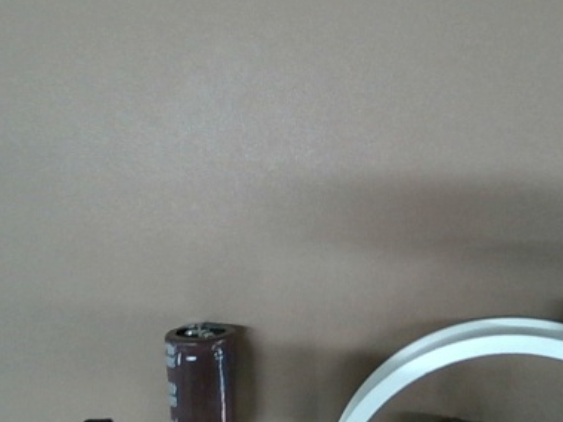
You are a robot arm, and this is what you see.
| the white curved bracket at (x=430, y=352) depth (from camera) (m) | 0.22 |
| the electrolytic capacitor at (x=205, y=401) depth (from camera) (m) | 0.24 |
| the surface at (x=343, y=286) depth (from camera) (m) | 0.25 |
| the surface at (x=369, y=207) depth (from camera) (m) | 0.25 |
